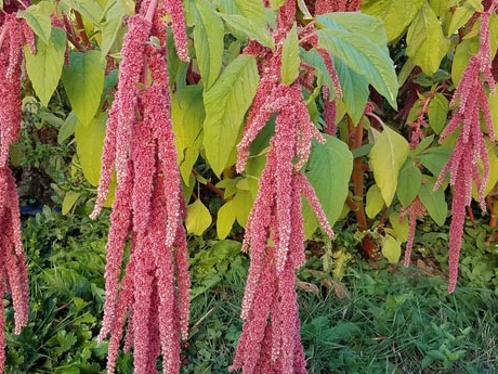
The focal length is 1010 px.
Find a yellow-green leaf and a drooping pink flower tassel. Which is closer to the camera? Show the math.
Yellow-green leaf: pixel (388, 162), depth ≈ 168.6 cm
Drooping pink flower tassel: pixel (147, 201), depth ≈ 107.1 cm
Comparison: 107.1 < 168.6
Closer to the camera: drooping pink flower tassel
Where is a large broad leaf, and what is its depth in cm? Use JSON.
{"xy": [227, 110], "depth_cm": 123.4}
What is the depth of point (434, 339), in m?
1.874
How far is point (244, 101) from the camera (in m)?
1.225
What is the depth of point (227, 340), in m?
1.802
